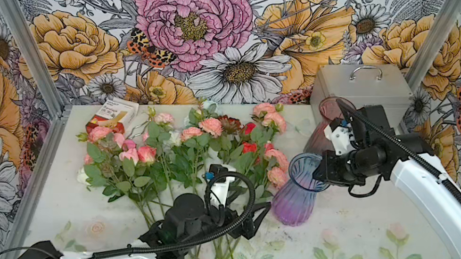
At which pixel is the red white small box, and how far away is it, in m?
(116, 113), 1.167 m
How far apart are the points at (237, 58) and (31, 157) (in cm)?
71.4
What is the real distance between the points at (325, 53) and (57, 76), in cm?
86.9
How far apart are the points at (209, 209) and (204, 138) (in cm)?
37.6
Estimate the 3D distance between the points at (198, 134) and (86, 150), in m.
0.320
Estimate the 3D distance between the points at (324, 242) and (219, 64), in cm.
61.6
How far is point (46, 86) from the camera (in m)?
1.182
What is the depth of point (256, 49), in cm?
110.5
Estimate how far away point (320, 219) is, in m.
0.966
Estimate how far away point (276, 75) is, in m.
1.186
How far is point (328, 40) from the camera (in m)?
1.076
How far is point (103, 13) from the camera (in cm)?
101.0
